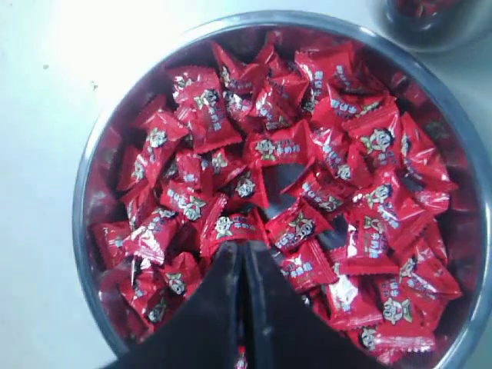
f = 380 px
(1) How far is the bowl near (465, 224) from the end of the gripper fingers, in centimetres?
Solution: 12 centimetres in a straight line.
